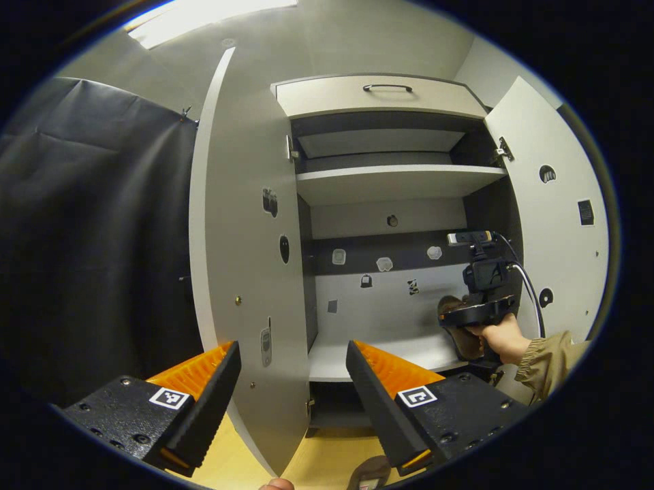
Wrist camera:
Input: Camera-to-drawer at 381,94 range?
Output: 34.4 cm.
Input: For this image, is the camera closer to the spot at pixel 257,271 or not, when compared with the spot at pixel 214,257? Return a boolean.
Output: False
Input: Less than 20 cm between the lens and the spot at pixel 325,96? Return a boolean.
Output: False
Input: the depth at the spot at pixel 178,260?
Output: 54.9 cm.
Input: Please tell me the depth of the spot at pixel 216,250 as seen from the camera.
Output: 12.7 cm.
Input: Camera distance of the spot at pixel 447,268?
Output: 57.8 cm.
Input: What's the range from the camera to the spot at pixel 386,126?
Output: 42.6 cm.
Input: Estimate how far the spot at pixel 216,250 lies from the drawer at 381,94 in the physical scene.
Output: 46.5 cm.
